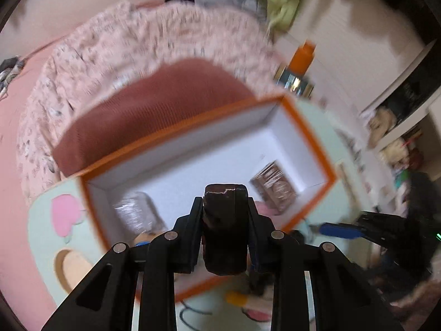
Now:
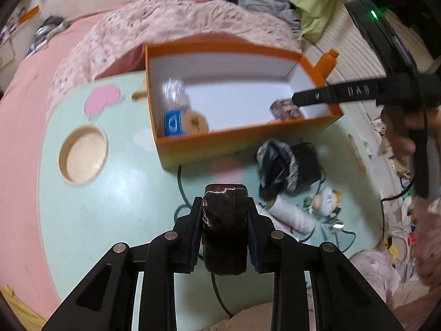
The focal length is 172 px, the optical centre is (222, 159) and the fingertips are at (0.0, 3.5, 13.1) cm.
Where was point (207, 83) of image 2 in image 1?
[170, 170]
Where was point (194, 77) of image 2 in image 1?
[155, 165]
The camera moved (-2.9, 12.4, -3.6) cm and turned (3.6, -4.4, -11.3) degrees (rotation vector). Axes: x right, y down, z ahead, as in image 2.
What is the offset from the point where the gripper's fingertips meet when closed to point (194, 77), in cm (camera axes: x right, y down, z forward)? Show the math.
Match in image 1: (155, 165)
Lens distortion: too large to triangulate
Depth by eye ≈ 22.6 cm
Right of the camera ≈ -4.1 cm
Down from the camera ≈ -11.9 cm
From the fingertips = (right, down, depth) − fingertips = (-4.1, -11.9, 22.6) − (0.0, 3.5, 13.1) = (-4.1, -15.4, 9.5) cm
Between the fingers? no
